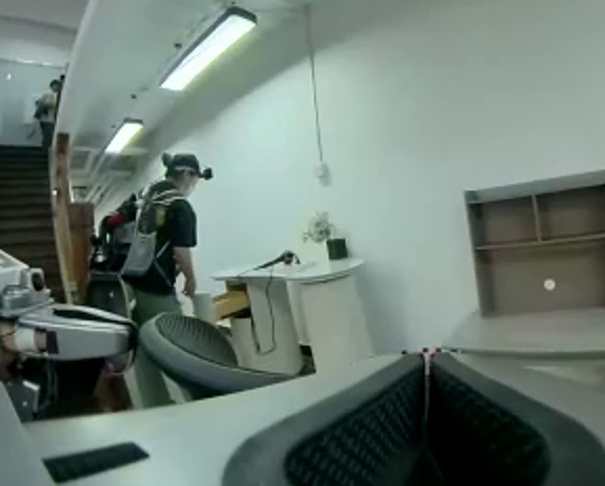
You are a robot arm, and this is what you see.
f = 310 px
the spot at (340, 208) depth: 2.10 m
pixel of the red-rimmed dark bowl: not in view
